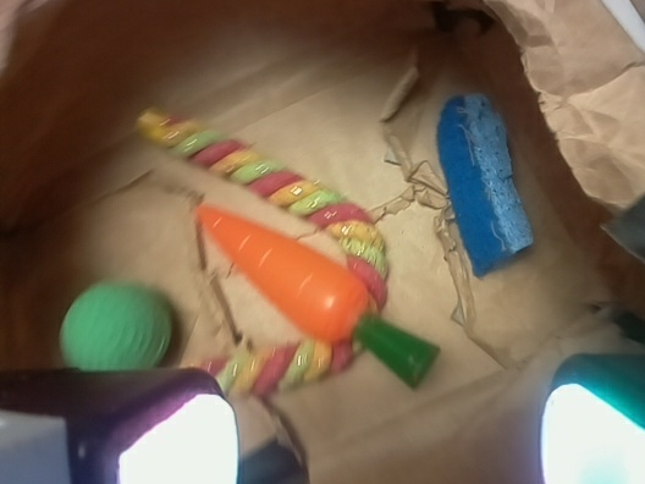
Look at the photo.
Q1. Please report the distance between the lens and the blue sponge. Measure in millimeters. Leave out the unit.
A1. 163

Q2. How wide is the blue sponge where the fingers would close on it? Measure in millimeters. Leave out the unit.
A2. 27

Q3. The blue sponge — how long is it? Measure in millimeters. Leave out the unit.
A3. 73

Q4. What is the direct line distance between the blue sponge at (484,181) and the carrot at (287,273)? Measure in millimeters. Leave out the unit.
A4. 89

